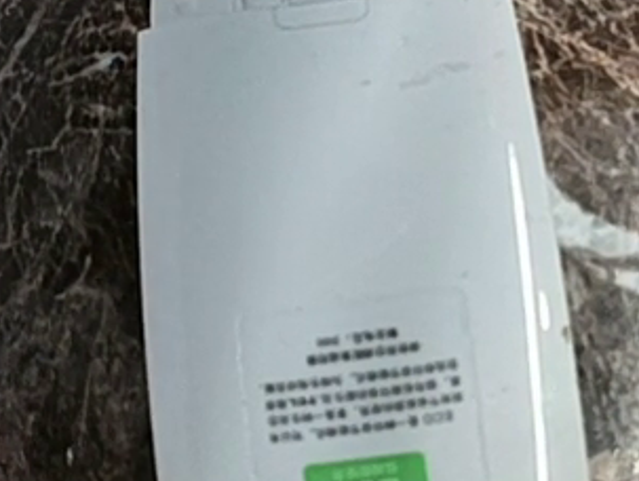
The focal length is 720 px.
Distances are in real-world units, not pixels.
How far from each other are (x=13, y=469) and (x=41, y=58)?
70 millimetres

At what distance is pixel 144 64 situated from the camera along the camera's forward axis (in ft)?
0.32

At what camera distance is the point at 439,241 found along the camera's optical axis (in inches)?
3.49

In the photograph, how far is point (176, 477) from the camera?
0.285ft

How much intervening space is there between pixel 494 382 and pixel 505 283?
0.01 m

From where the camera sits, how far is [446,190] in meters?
0.09

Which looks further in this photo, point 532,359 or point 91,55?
point 91,55

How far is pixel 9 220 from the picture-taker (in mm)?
115

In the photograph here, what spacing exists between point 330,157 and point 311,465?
0.04m

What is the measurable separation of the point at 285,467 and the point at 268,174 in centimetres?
3.7

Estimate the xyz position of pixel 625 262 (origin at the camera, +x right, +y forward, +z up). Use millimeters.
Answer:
(46, 103, -4)

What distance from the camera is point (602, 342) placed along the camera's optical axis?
10.1 cm

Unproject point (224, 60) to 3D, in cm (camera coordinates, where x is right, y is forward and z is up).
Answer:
(-1.3, 9.7, 2.5)

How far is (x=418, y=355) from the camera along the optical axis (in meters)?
0.09

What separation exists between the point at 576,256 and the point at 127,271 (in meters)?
0.07

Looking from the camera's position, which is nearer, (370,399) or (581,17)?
(370,399)

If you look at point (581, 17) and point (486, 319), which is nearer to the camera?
point (486, 319)

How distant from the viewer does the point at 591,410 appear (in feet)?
0.33

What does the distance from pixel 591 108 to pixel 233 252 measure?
0.06m

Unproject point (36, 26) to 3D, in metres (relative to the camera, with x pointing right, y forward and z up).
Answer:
(-0.052, 0.121, 0.038)

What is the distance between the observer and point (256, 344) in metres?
0.09
